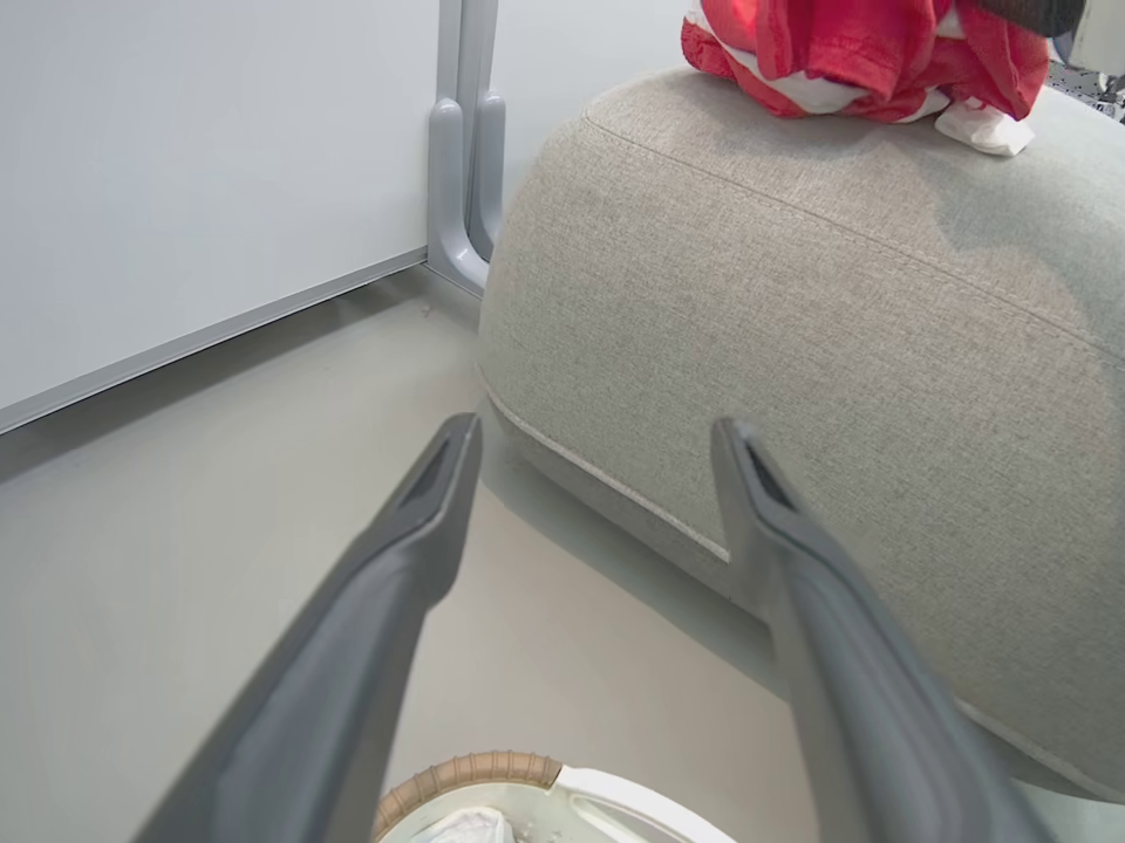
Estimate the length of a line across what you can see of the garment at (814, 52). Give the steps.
True size ≈ 20.6 cm
Edge pixels: (682, 39), (1045, 75)
Size in pixels = √((1045 − 682)² + (75 − 39)²) = 365 px
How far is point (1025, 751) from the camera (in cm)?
33.4
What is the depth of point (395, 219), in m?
0.614
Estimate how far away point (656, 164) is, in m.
0.322
